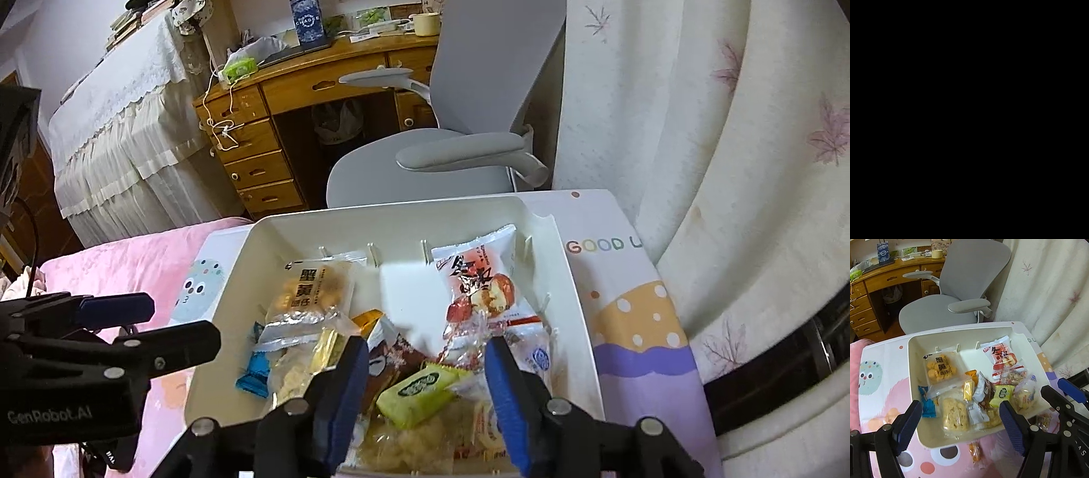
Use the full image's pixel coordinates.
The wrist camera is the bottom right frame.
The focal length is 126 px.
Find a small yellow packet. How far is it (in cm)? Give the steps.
Pixel: (968, 390)
Edges: (966, 401), (969, 380)
Apparent size = sqrt((969 - 966)^2 + (401 - 380)^2) = 21 px
Physical size: about 4.4 cm
Distance = focal length * physical size / apparent size = 126 * 4.4 / 21 = 26.4 cm
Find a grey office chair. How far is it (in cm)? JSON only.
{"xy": [960, 293], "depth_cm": 69.7}
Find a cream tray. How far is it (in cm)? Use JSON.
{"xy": [913, 362], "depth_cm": 26.6}
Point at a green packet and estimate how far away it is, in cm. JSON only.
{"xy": [1001, 395], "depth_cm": 26.4}
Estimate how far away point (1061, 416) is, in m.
0.091
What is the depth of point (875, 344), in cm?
36.1
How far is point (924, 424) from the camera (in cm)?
24.0
